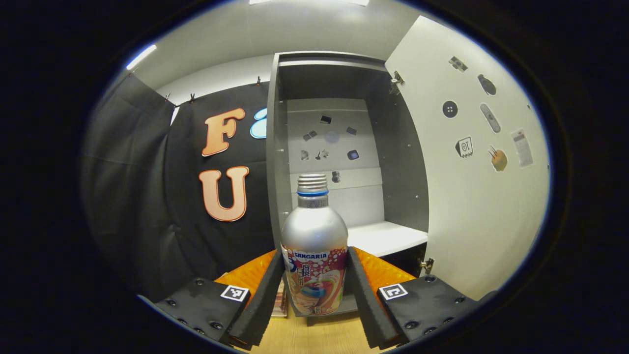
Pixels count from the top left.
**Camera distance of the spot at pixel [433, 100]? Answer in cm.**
23.3 centimetres

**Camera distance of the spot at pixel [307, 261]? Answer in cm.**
10.6 centimetres

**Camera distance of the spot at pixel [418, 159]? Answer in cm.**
35.3 centimetres

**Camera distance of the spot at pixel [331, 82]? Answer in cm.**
47.9 centimetres

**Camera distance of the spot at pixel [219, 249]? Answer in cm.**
70.7 centimetres

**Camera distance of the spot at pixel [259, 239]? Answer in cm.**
70.8 centimetres

